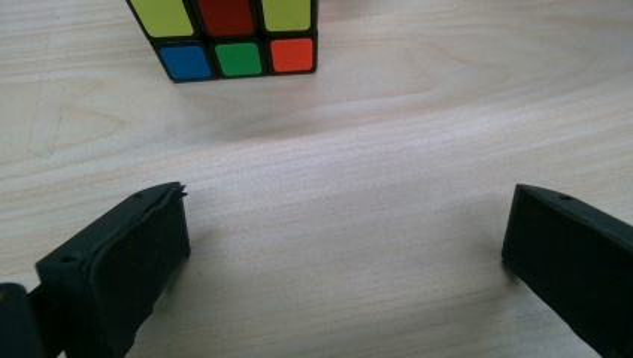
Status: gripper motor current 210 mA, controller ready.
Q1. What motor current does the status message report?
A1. The status message reports a motor current of 210 mA.

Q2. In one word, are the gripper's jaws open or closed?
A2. Open

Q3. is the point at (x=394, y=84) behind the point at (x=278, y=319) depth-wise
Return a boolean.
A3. true

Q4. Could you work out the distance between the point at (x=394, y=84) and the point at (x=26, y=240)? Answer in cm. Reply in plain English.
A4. The distance from the point at (x=394, y=84) to the point at (x=26, y=240) is 13.3cm.

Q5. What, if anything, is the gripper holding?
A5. Nothing

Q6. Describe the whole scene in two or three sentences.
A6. A pair of dark gripper jaws sits spread apart over a pale wood-grain surface. At the top left, partly cut off by the edge of the photo, is a black-framed puzzle cube with yellow, red, blue, green and orange-red squares. The area between the jaws is empty.

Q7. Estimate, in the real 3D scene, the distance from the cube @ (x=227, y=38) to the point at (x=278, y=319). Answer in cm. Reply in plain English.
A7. The estimated distance from the point at (x=278, y=319) to the cube @ (x=227, y=38) is 8.9cm.

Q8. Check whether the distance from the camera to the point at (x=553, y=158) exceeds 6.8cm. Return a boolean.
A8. true

